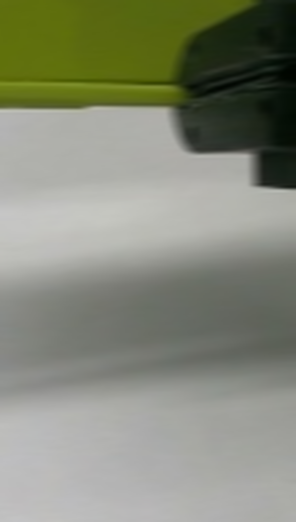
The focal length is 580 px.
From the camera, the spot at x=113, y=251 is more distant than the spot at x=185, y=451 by 3.7 centimeters.
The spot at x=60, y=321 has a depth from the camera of 16.4 centimeters.
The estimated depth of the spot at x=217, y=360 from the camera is 15.0 centimeters.
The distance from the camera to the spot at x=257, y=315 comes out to 15.6 centimeters.
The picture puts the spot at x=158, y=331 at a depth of 15.8 centimeters.
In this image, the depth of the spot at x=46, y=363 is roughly 15.7 centimeters.
